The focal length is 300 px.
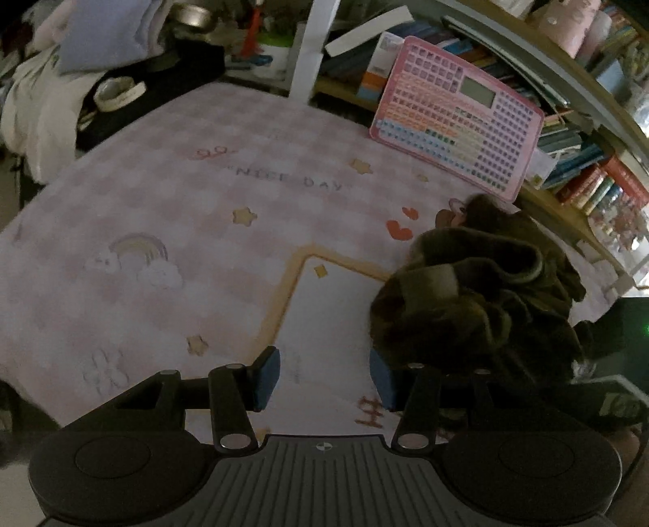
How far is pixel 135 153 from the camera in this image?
310 mm

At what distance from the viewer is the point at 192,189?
11.70 inches

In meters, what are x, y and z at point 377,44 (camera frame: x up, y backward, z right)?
(0.406, -0.402, 0.090)

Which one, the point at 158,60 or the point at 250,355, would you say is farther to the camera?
the point at 158,60

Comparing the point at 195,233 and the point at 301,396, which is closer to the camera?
the point at 301,396

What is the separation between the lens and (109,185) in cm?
27.0

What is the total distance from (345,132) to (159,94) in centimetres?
32.5

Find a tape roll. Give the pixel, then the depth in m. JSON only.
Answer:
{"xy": [118, 93], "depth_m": 0.338}

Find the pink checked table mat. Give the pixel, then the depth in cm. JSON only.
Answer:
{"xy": [170, 211], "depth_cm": 27.2}

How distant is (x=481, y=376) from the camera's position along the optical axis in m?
0.088

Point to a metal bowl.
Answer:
[195, 16]

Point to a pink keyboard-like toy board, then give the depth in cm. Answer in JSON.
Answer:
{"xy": [458, 117], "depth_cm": 44.2}

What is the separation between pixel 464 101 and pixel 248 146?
37.8 cm

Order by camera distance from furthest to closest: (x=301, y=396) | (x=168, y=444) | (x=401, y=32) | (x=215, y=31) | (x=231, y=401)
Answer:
(x=215, y=31) → (x=401, y=32) → (x=301, y=396) → (x=231, y=401) → (x=168, y=444)

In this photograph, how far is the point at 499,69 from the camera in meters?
0.402

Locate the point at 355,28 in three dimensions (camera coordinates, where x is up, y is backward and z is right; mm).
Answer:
(414, -371, 49)

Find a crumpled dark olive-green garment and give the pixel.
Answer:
(479, 300)

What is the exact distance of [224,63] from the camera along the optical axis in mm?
502

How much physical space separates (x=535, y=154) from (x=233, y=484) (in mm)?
683

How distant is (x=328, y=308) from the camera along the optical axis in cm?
25.9

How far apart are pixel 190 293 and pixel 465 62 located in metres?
0.558

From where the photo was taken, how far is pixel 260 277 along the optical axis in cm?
25.8
